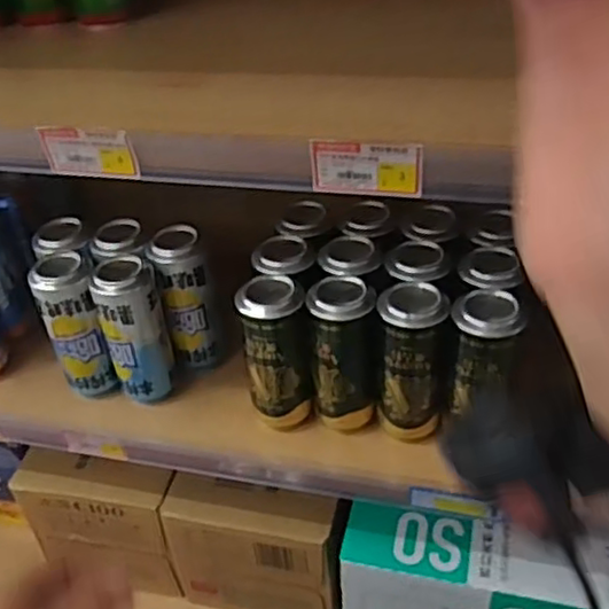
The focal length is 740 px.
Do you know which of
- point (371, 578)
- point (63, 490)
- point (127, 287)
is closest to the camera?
point (127, 287)

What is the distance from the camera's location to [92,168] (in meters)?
0.548

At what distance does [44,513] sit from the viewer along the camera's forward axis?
907 millimetres

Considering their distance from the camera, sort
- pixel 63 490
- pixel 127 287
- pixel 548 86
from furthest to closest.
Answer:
pixel 63 490, pixel 127 287, pixel 548 86

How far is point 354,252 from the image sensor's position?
2.361 ft

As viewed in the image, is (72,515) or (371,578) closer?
(371,578)

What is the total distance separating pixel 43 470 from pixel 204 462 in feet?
0.763

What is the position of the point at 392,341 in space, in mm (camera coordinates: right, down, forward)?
(79, 34, 669)

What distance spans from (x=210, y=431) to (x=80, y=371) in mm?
155

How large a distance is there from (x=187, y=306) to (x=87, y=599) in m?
0.435

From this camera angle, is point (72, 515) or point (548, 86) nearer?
point (548, 86)

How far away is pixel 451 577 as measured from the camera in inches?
30.11

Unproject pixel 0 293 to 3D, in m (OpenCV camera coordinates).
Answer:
(-0.353, -0.013, 0.848)

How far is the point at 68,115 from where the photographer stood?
61.4 cm

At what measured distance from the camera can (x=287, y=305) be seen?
2.228 feet

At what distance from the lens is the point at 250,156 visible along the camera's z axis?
536 millimetres

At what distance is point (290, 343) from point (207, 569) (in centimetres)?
36.6

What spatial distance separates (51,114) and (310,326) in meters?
0.285

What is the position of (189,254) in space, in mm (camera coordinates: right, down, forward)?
(-117, -50, 751)

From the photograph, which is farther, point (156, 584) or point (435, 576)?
point (156, 584)

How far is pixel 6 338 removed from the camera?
88.0 cm

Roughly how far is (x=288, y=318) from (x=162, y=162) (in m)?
0.201

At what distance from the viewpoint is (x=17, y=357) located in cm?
85.7
